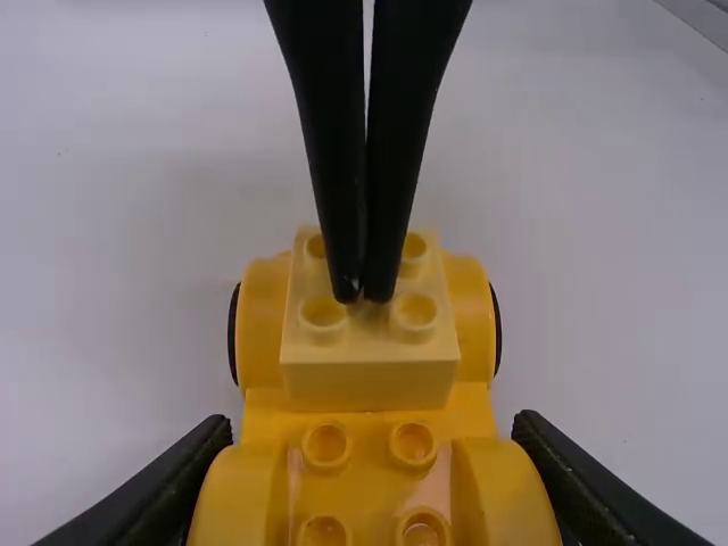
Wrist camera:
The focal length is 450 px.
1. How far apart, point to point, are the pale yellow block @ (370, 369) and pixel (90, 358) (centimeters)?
Roughly 8.9 centimeters
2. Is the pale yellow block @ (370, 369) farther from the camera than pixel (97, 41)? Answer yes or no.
No
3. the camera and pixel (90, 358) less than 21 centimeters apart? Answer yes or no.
Yes
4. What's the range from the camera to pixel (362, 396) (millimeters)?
Roughly 83 millimeters
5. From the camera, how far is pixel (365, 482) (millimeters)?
Roughly 77 millimeters
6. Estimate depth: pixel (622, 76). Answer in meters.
Roughly 0.252 meters
